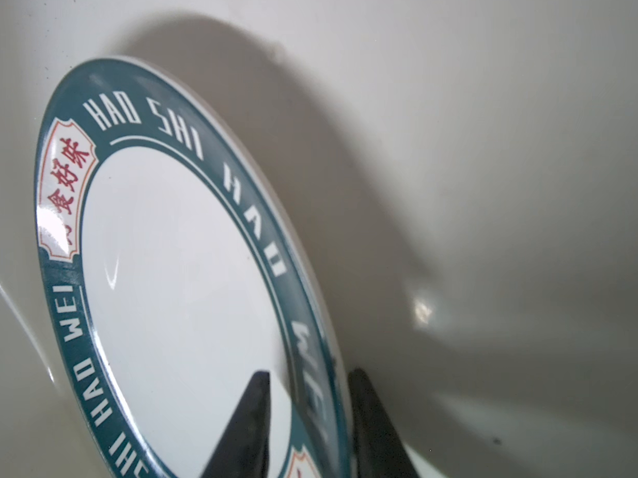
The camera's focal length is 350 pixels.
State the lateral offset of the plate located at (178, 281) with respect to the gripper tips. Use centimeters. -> 4.5 cm to the left
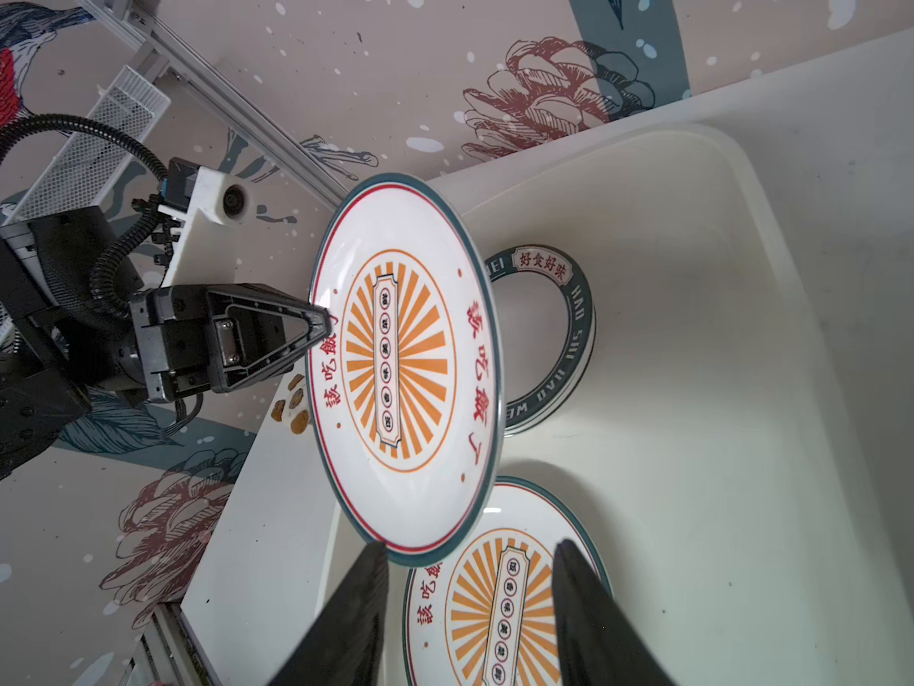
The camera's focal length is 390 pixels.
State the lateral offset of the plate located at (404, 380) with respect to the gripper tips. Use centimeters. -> 3.1 cm to the left
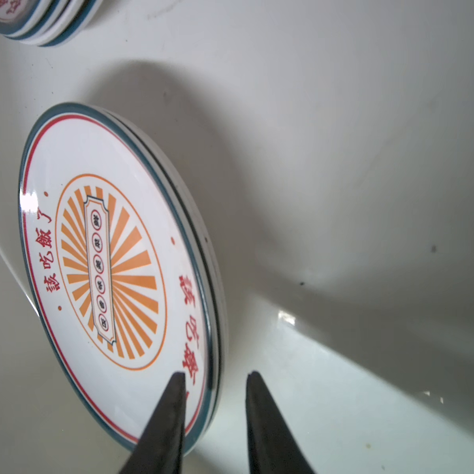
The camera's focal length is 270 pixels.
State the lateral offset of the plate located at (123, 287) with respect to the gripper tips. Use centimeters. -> 4.9 cm to the left
